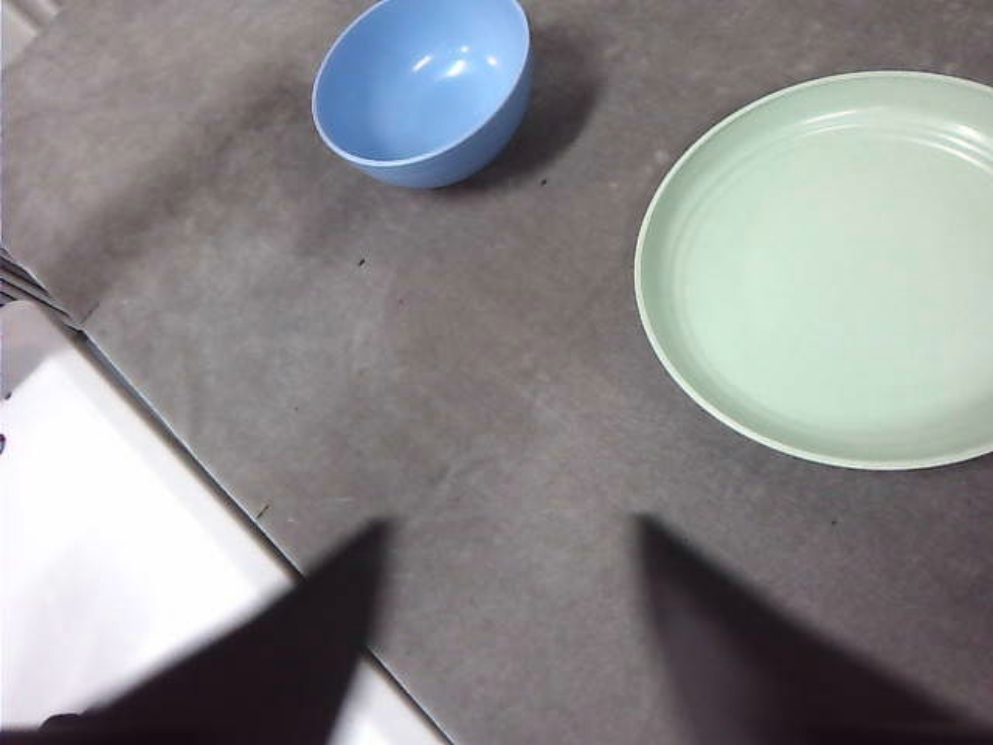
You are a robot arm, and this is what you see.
Which way, and how far, should the hand shift sideways to be centered on the plate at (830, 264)?
Answer: Right by 6 inches.
how much further forward from the fingertips to the bowl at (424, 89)
Answer: 16 inches.
Does reaching the bowl mean moving the hand left or right?
Answer: Left.
Work out how far the plate is from the camera's viewpoint.
Answer: 13 inches.
